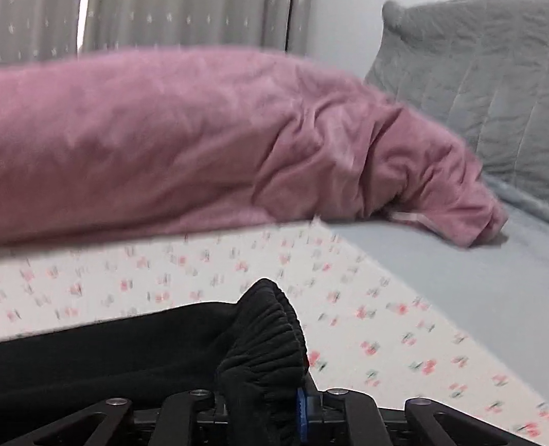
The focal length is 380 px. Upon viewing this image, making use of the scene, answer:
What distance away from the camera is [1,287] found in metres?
0.271

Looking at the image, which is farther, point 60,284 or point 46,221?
point 46,221

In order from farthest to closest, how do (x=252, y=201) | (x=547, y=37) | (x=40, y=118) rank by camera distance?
(x=547, y=37) > (x=252, y=201) > (x=40, y=118)

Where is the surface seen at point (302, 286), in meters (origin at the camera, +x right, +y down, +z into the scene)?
(0.024, 0.054, 0.322)

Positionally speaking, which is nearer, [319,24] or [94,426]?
[94,426]

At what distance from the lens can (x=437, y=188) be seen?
0.498 meters

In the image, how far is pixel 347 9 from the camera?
67.23 inches

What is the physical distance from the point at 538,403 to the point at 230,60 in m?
0.522

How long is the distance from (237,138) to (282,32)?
1883 millimetres

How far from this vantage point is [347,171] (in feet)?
1.587

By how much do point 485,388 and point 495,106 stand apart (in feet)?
2.799

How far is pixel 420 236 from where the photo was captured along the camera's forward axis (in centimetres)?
47.9

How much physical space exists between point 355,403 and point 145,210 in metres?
0.356

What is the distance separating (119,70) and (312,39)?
1.900 m

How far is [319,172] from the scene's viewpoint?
1.539 ft

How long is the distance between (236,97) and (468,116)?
0.733 m

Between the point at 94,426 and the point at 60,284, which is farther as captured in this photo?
the point at 60,284

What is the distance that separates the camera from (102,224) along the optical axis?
380 mm

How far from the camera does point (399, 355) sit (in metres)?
0.241

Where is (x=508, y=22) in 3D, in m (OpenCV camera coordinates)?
(0.622, -0.577, 0.798)

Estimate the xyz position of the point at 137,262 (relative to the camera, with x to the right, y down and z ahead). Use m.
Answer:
(-0.130, 0.034, 0.346)

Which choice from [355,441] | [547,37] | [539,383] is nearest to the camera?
[355,441]

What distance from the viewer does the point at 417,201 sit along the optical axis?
51.5 cm
